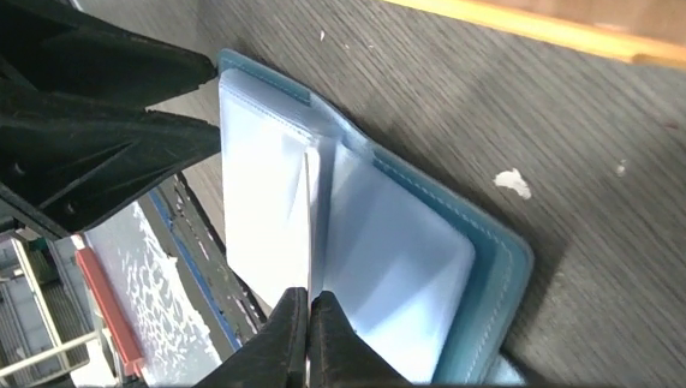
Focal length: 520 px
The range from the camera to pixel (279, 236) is 0.20 metres.
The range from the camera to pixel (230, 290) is 0.33 metres.
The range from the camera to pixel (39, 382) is 3.20 metres.
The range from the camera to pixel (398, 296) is 0.16 metres.
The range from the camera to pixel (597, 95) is 0.11 metres.
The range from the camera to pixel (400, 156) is 0.16 metres.
